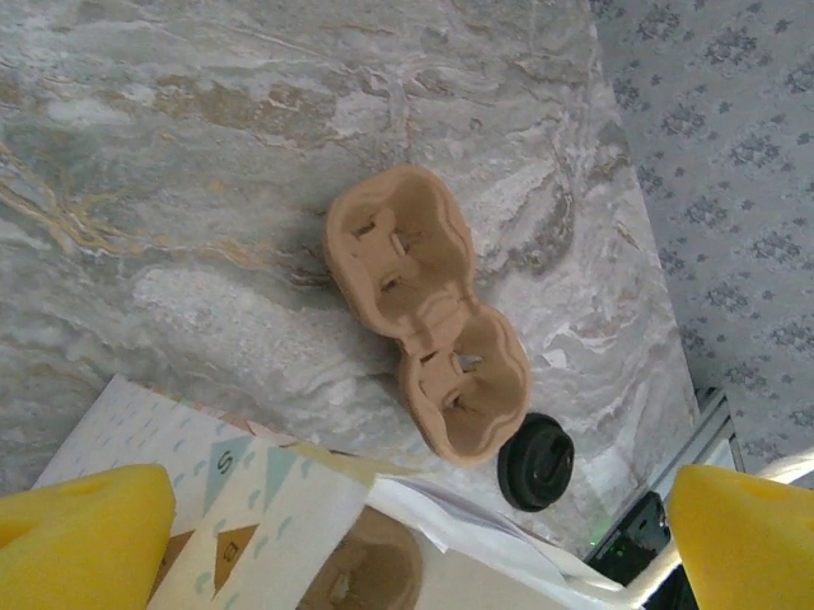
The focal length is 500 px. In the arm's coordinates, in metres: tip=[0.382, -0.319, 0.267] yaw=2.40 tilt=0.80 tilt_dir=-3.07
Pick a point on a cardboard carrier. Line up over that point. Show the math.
Cardboard carrier: at (426, 324)
Going straight down, the gripper lands at: (367, 473)
Error right in the picture ≈ 0.143 m
Error up in the picture ≈ 0.048 m
Picture right, in the arm's axes = (cos(yaw), sin(yaw)) = (cos(2.40), sin(2.40)) = (-0.737, 0.675)
Picture up, in the arm's axes = (-sin(yaw), cos(yaw)) = (-0.675, -0.737)
Move = error right · picture right + error up · picture up = 0.143 · (-0.737, 0.675) + 0.048 · (-0.675, -0.737) = (-0.138, 0.061) m
Goal = tip + move = (0.382, -0.319) + (-0.138, 0.061) = (0.244, -0.258) m
Distance to move = √((-0.138)² + 0.061²) = 0.151 m
Lined up already (within 0.02 m)? 0.151 ≥ 0.02, so no
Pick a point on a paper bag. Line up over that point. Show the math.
Paper bag: at (256, 510)
Going straight down, the gripper lands at: (367, 473)
Error right in the picture ≈ -0.017 m
Error up in the picture ≈ -0.011 m
Picture right, in the arm's axes = (cos(yaw), sin(yaw)) = (cos(2.40), sin(2.40)) = (-0.737, 0.675)
Picture up, in the arm's axes = (-sin(yaw), cos(yaw)) = (-0.675, -0.737)
Move = error right · picture right + error up · picture up = -0.017 · (-0.737, 0.675) + (-0.011) · (-0.675, -0.737) = (0.020, -0.003) m
Goal = tip + move = (0.382, -0.319) + (0.020, -0.003) = (0.402, -0.322) m
Distance to move = √(0.020² + (-0.003)²) = 0.02022 m
Lined up already (within 0.02 m)? 0.02022 ≥ 0.02, so no
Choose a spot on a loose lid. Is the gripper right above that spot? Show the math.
Loose lid: at (534, 464)
Going straight down, the gripper lands at: (367, 473)
Error right in the picture ≈ 0.290 m
Error up in the picture ≈ -0.069 m
Picture right, in the arm's axes = (cos(yaw), sin(yaw)) = (cos(2.40), sin(2.40)) = (-0.737, 0.675)
Picture up, in the arm's axes = (-sin(yaw), cos(yaw)) = (-0.675, -0.737)
Move = error right · picture right + error up · picture up = 0.290 · (-0.737, 0.675) + (-0.069) · (-0.675, -0.737) = (-0.167, 0.247) m
Goal = tip + move = (0.382, -0.319) + (-0.167, 0.247) = (0.215, -0.072) m
Distance to move = √((-0.167)² + 0.247²) = 0.298 m
Lined up (within 0.02 m)? 0.298 ≥ 0.02, so no
